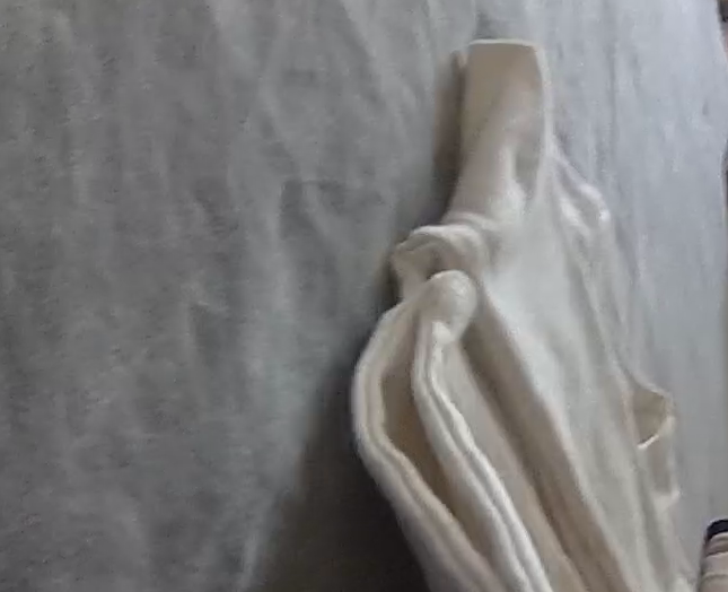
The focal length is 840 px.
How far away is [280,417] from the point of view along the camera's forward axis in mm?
192

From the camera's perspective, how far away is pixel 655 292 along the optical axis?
584 millimetres

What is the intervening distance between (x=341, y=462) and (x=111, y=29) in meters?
0.117

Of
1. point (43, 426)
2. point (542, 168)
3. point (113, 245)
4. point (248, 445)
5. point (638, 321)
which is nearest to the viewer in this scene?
point (43, 426)

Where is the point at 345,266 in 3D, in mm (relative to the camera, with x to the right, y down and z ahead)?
(-5, -8, 228)

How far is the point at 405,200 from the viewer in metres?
0.262

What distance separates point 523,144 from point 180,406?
7.12 inches

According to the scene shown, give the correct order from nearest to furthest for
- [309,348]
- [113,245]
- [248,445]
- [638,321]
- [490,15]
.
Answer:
[113,245] → [248,445] → [309,348] → [490,15] → [638,321]

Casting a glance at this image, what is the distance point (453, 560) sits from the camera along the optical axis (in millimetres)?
161

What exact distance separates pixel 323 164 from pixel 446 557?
0.109 m

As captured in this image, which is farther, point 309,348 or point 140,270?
point 309,348

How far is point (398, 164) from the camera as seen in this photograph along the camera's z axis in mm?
262

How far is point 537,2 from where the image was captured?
0.426 m

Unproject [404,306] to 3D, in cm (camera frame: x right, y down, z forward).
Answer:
(1.1, 0.3, 22.7)

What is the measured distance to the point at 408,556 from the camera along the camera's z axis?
0.747 ft

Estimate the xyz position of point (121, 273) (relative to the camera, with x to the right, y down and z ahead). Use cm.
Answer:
(-4.6, -0.5, 15.5)

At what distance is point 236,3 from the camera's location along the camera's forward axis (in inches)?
7.80

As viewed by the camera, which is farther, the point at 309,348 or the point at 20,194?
the point at 309,348

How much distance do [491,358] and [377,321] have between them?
0.036 metres

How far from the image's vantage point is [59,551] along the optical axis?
5.16 inches

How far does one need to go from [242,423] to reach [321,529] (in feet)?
0.123

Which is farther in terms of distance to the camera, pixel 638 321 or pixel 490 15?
pixel 638 321

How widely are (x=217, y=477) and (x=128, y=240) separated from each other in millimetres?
51
